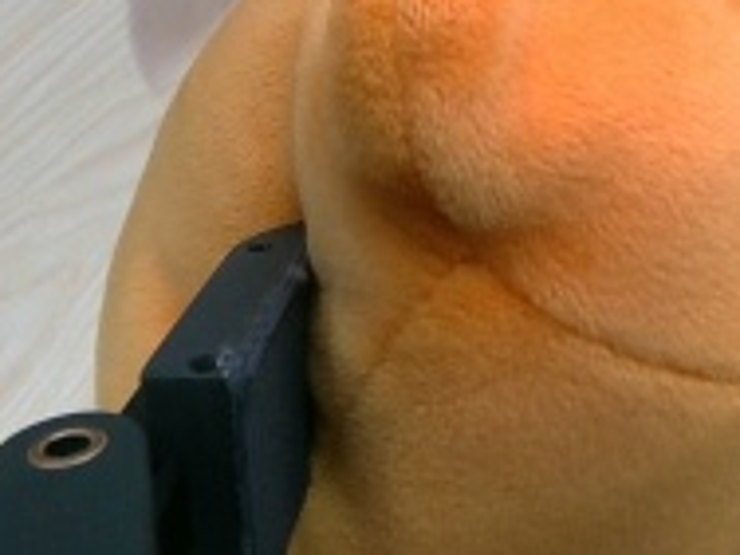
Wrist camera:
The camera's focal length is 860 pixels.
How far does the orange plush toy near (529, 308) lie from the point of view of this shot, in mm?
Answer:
approx. 72 mm
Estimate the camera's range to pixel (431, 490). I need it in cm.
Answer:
approx. 7.9 cm
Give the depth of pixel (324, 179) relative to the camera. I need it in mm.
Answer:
approx. 80 mm
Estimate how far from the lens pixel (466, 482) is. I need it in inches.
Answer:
approx. 3.1 in
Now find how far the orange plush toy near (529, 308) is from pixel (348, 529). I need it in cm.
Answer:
approx. 2.9 cm
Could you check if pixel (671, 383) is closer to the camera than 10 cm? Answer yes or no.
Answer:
yes
